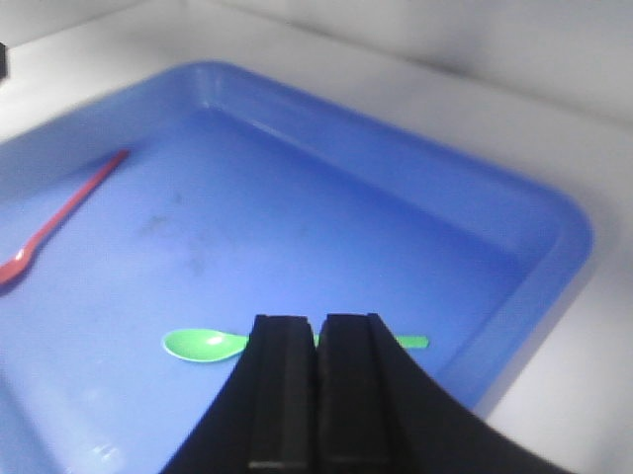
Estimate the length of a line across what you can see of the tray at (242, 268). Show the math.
Actual span ≈ 27.6 cm
Opposite edges: (32, 268), (579, 268)
Apparent span = 579 - 32 = 547 px
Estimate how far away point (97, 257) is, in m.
0.28
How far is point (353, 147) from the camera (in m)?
0.31
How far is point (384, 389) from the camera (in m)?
0.09
